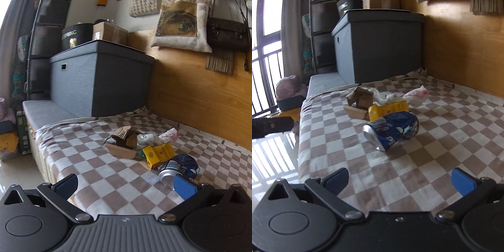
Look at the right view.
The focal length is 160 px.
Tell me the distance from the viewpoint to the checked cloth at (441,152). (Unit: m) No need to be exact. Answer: 0.30 meters.
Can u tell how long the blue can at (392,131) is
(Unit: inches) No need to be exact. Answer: 4 inches.
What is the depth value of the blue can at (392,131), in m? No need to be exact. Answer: 0.29 meters.
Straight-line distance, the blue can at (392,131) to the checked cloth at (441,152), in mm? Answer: 103 millimeters.
